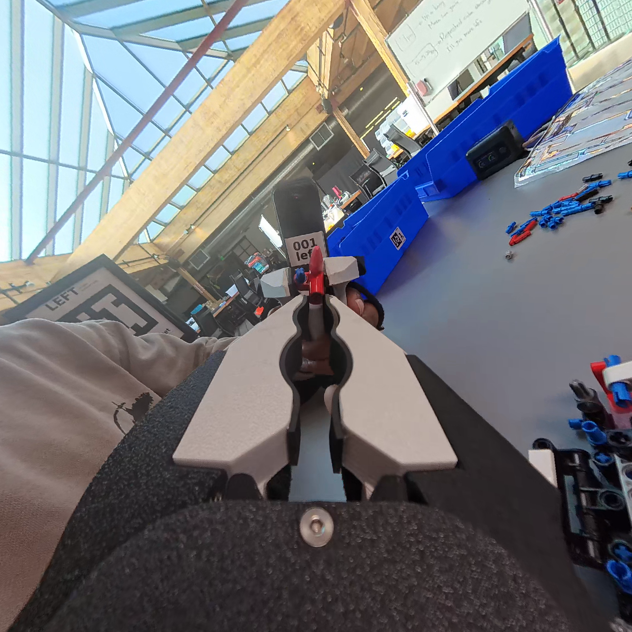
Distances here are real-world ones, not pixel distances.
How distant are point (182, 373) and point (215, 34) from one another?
5812 millimetres

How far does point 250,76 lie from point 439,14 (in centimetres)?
324.6

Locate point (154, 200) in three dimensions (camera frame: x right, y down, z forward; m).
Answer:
(-2.763, -1.950, 5.047)

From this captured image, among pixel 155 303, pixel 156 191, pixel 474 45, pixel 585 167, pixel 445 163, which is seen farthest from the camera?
pixel 156 191

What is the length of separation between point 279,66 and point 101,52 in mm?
2939

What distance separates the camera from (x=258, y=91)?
15.111ft

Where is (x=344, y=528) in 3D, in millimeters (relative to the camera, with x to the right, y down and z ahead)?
(5, 37, 48)

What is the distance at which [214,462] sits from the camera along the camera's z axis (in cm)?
6.3

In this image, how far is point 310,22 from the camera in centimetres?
435.7

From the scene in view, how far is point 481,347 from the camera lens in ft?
0.725

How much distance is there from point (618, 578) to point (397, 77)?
6.083 metres

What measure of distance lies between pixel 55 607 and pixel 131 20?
719.7 centimetres

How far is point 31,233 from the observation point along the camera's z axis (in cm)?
505.8

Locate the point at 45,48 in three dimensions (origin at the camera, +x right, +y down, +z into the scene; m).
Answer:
(-3.874, -3.814, 4.327)

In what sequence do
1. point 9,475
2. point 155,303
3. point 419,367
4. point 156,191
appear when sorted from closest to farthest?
point 419,367 < point 9,475 < point 155,303 < point 156,191

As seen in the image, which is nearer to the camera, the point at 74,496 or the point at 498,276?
the point at 74,496

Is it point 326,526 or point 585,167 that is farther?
point 585,167

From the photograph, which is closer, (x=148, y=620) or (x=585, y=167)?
(x=148, y=620)

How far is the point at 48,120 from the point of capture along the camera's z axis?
4.726 m

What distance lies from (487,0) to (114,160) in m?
5.433

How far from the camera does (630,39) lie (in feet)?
10.440

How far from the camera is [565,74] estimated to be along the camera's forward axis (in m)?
0.532

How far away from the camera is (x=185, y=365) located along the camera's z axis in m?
0.413
